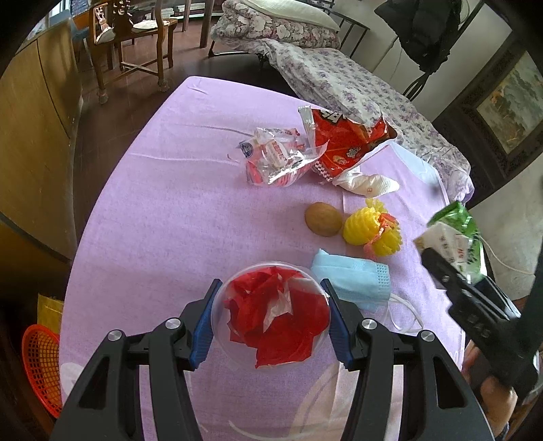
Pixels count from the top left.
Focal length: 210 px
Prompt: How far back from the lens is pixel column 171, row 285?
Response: around 13.3 cm

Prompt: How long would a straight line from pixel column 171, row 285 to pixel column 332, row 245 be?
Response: around 13.6 cm

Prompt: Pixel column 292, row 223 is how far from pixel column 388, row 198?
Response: around 13.7 cm

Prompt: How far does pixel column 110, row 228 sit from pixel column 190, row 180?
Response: around 8.3 cm

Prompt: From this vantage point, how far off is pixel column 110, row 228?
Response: around 13.4 cm

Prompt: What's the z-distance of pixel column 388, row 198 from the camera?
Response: around 22.5 cm

